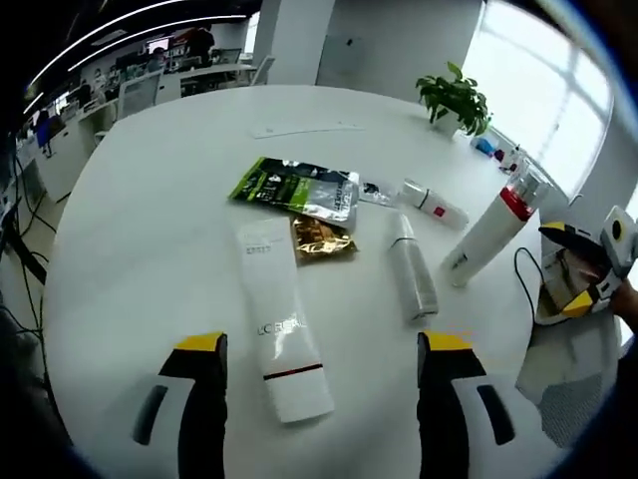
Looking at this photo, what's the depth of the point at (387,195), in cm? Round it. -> Approx. 30 cm.
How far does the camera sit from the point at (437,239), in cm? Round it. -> Approx. 27 cm.
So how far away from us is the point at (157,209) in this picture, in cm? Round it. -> Approx. 21 cm.
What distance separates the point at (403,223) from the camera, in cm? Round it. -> Approx. 23 cm.
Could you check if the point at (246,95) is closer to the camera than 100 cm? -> Yes.
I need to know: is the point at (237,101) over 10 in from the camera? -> Yes.
